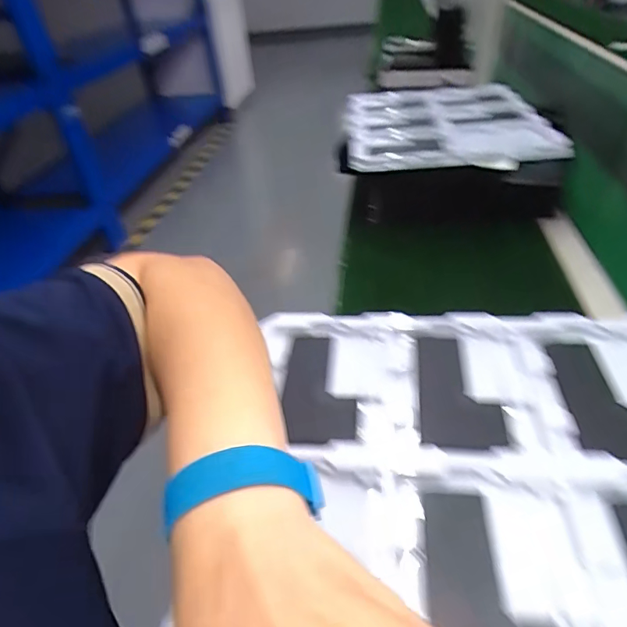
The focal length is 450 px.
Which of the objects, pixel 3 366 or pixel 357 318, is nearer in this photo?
pixel 3 366

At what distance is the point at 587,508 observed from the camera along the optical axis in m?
0.254

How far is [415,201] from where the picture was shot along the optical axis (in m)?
0.612

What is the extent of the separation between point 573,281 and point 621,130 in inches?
39.56

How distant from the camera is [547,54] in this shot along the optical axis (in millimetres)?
1246

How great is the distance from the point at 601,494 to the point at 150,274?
1.000ft

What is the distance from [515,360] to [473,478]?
0.112 metres

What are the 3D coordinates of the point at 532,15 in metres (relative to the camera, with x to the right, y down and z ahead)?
(0.569, -0.776, 1.180)

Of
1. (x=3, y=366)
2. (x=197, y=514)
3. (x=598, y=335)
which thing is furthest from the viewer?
(x=598, y=335)

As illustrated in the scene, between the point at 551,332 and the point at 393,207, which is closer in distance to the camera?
the point at 551,332

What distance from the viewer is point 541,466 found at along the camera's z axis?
0.892 ft

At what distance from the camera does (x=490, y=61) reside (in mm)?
1293

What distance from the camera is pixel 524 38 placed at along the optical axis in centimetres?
122.4

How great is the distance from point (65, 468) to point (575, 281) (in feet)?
2.165

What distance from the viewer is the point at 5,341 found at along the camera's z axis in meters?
0.207

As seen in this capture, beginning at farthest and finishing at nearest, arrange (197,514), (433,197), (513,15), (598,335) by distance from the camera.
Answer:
(513,15), (433,197), (598,335), (197,514)

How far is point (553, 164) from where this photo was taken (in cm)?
56.9

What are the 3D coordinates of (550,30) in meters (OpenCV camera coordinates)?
(0.606, -0.724, 1.161)

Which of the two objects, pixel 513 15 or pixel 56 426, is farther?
pixel 513 15

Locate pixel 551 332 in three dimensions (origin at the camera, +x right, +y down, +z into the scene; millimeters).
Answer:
(187, 15, 357)

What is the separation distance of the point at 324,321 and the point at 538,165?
38.2cm

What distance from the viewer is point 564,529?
0.247m

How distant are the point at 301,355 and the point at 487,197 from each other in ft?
1.224
